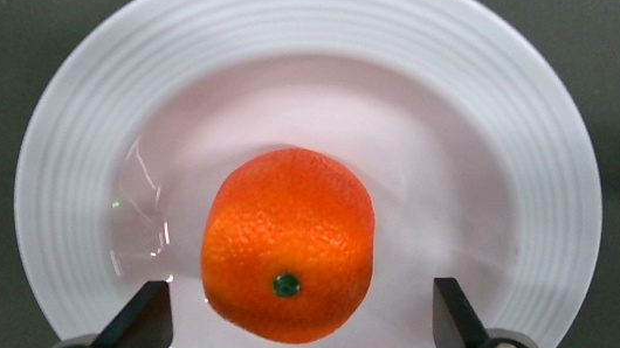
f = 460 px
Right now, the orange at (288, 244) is 42 mm from the gripper tips.
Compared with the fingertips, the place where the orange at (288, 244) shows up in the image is higher.
